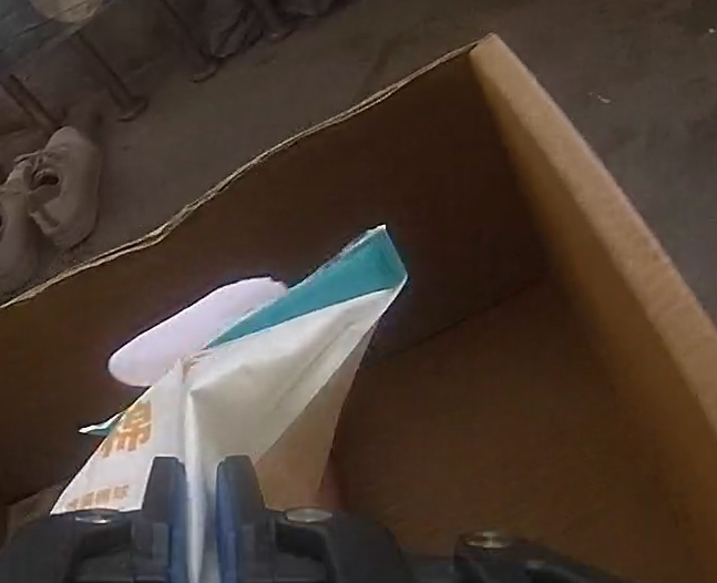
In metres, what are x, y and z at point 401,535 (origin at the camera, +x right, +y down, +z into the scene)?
(0.017, 0.086, 0.284)

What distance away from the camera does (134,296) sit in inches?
10.99

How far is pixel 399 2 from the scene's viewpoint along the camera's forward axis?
1.237 m

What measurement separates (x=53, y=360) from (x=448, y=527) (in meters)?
0.156

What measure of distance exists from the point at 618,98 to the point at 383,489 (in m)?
0.777

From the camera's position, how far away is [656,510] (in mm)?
250

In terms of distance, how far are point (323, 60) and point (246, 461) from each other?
1180 millimetres

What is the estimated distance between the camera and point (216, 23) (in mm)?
1318

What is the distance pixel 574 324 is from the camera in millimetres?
301

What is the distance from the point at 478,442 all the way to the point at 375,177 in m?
0.102

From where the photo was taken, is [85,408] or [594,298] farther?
[85,408]

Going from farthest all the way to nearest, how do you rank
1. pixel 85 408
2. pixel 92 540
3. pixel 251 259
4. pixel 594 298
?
1. pixel 85 408
2. pixel 251 259
3. pixel 594 298
4. pixel 92 540

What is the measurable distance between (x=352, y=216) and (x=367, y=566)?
7.81 inches

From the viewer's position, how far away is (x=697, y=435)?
0.518 ft

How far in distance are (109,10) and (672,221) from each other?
3.123 ft

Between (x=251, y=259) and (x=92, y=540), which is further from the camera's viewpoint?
(x=251, y=259)

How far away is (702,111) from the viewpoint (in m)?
0.883

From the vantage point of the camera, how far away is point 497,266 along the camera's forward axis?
0.997ft

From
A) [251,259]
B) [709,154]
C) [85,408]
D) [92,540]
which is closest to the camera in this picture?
[92,540]

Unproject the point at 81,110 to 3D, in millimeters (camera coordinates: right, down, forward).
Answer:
(-485, -326, 1389)

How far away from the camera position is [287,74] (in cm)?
125.4

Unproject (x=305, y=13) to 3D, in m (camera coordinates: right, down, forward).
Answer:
(-0.076, -0.448, 1.288)
